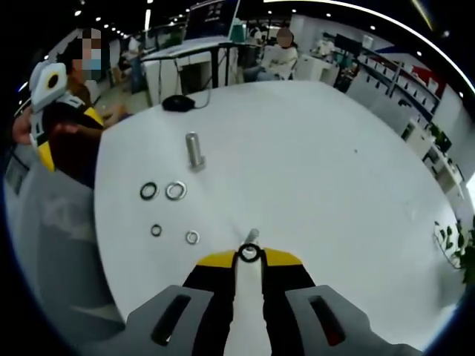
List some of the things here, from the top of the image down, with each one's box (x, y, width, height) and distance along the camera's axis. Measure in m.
white desk: [142, 42, 96, 63]; 1.581 m
white desk: [295, 54, 43, 32]; 2.438 m
white desk: [95, 81, 360, 274]; 0.271 m
black computer mouse: [162, 95, 33, 17]; 0.381 m
silver metal bolt: [186, 132, 19, 37]; 0.249 m
silver metal washer: [186, 231, 14, 14]; 0.194 m

